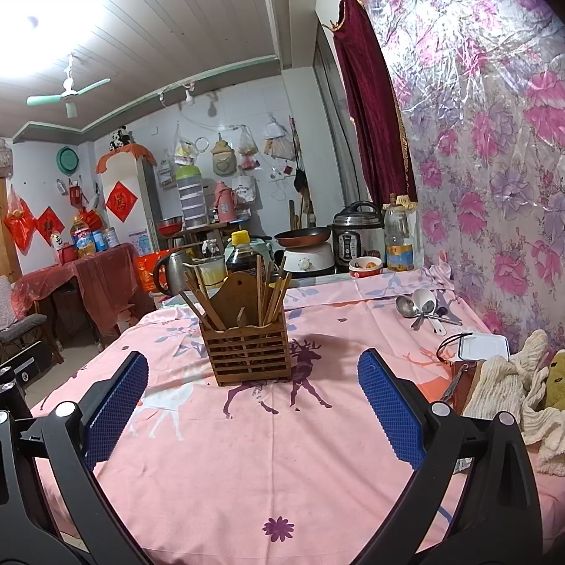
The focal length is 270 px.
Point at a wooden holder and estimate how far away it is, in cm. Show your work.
Location: (251, 352)
Edge pixels: (208, 354), (288, 344)
Apparent size = √((288 − 208)² + (354 − 344)²) = 81 px
Physical size ≈ 14.5 cm
Depth = focal length × physical size / apparent size = 270 × 14.5 / 81 = 48.3 cm
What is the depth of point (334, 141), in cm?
219.3
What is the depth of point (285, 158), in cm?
246.0
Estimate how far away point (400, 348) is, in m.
0.449
